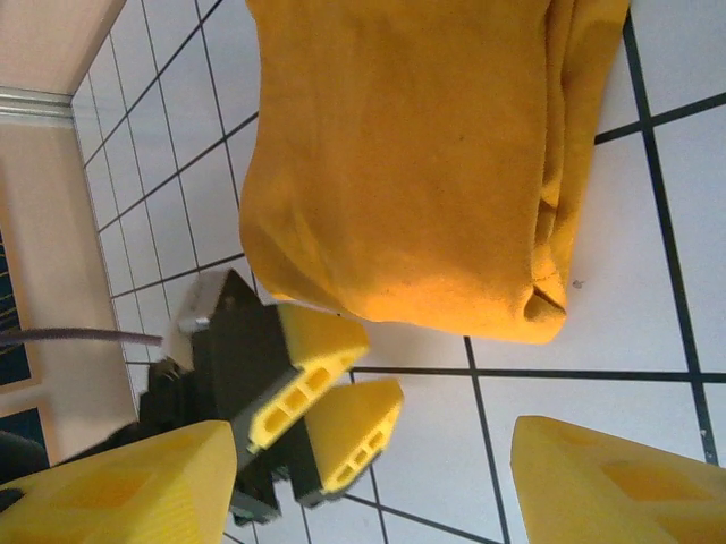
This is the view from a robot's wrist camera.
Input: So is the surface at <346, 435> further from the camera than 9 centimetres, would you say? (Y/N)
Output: Y
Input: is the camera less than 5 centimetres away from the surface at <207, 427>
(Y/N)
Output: N
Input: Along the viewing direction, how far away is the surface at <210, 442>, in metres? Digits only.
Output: 0.081
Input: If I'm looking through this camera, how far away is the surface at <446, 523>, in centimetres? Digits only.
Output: 27.3
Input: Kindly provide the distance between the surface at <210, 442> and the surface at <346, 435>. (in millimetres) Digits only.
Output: 160
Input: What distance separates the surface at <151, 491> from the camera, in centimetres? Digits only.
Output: 6.3
